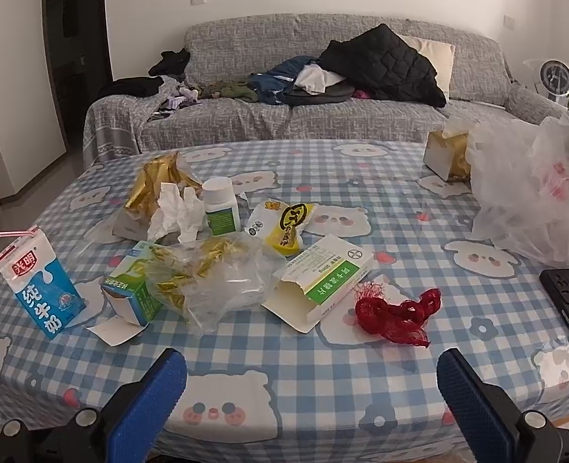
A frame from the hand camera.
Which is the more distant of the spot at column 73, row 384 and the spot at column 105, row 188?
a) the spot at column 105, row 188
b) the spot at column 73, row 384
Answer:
a
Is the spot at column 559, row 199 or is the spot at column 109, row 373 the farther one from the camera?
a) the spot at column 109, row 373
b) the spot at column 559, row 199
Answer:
b
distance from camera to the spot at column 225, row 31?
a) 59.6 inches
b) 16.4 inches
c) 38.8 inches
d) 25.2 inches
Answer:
a
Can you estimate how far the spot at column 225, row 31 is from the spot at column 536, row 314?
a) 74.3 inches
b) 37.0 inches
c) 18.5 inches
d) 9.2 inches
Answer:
a
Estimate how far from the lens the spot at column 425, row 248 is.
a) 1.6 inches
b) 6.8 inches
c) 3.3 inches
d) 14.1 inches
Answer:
d
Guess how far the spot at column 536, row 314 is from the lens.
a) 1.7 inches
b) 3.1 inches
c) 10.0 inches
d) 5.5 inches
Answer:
c
